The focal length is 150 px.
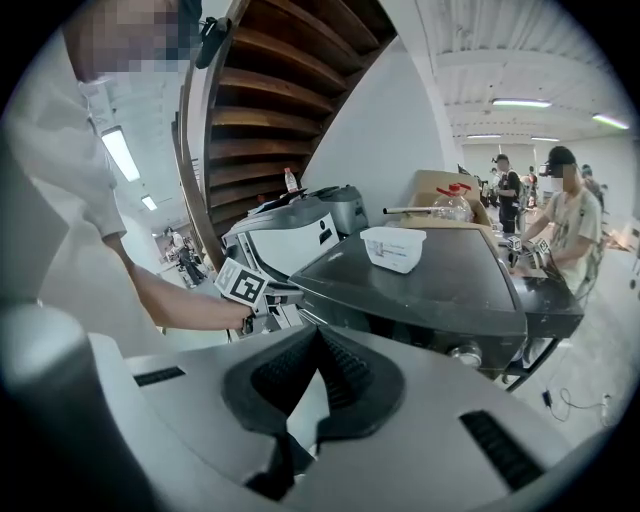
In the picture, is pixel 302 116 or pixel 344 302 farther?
pixel 302 116

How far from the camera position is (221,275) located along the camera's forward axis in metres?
0.268

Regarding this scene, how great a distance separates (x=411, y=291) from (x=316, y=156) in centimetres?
184.7

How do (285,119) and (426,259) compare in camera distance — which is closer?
(426,259)

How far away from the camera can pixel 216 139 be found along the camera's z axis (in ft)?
2.911

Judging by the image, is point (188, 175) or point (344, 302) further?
point (188, 175)

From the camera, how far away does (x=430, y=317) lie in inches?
8.52

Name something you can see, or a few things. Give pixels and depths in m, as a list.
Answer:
- machine [430,286]: 0.285 m

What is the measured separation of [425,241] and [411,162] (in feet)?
3.845

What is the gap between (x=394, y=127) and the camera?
1.090m

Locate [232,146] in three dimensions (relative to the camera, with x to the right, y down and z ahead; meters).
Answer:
(-0.742, -0.890, 1.001)

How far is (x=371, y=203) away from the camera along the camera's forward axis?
1557 millimetres

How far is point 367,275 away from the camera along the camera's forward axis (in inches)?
15.64

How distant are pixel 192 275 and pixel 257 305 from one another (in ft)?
13.896

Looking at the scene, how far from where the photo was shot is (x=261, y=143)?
118.7 centimetres

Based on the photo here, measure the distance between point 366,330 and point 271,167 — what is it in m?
1.828

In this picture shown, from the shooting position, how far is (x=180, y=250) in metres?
2.859

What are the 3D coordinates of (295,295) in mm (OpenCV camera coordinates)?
(-62, 103, 351)
